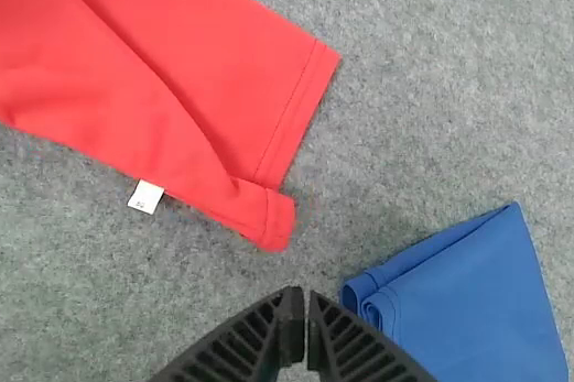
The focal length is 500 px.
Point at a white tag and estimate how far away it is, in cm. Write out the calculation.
Position in the image: (145, 195)
Edge pixels: (139, 209), (152, 184)
Size in pixels = √((152 − 139)² + (209 − 184)²) = 28 px
Physical size ≈ 1.6 cm
Depth = focal length × physical size / size in pixels = 500 × 1.6 / 28 = 28.6 cm
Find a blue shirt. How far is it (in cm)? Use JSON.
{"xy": [470, 322], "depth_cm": 36.8}
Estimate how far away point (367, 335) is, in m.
0.109
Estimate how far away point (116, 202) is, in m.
0.279
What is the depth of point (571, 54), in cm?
44.2
